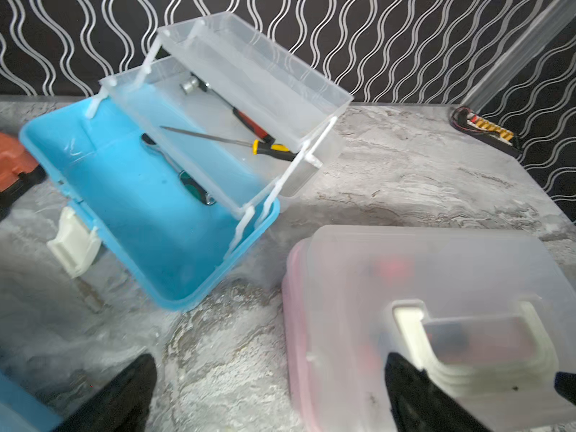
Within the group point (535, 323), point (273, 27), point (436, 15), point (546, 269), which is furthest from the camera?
point (436, 15)

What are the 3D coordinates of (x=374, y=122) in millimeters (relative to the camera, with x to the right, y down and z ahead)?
(174, -178, 497)

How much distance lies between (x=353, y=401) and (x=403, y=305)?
2.86 inches

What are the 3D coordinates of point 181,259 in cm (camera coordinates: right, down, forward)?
(-13.0, 4.9, 28.8)

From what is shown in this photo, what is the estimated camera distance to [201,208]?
32.0 cm

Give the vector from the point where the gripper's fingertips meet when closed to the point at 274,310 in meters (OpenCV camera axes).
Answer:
(-0.010, 0.057, 0.192)

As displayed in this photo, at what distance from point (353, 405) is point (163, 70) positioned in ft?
1.355

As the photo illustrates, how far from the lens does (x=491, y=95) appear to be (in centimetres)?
64.7

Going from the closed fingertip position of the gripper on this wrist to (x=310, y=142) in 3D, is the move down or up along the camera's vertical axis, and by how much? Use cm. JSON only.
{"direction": "up", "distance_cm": 12.4}

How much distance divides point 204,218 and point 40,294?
18.1cm

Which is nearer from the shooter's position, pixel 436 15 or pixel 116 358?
pixel 116 358

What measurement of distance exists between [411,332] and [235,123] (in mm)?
292

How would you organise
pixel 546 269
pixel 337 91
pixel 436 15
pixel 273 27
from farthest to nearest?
1. pixel 436 15
2. pixel 273 27
3. pixel 337 91
4. pixel 546 269

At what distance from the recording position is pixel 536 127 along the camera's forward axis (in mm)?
573

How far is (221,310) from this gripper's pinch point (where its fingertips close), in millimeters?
198

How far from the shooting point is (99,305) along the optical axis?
0.811 ft

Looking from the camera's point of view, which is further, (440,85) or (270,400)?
(440,85)

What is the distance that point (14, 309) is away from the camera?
0.745 ft

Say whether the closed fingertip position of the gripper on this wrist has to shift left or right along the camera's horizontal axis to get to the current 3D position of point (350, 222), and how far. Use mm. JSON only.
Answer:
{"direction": "right", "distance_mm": 98}

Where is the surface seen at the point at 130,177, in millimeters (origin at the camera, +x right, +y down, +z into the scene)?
(-216, -50, 314)

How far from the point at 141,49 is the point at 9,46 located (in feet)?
0.561

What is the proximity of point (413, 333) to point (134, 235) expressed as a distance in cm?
30.1

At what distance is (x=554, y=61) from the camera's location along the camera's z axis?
53.8cm

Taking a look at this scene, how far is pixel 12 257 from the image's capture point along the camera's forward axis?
24.4cm

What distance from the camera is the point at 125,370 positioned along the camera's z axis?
76 millimetres

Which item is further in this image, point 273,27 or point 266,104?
point 273,27

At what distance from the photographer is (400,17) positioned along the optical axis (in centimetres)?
45.0
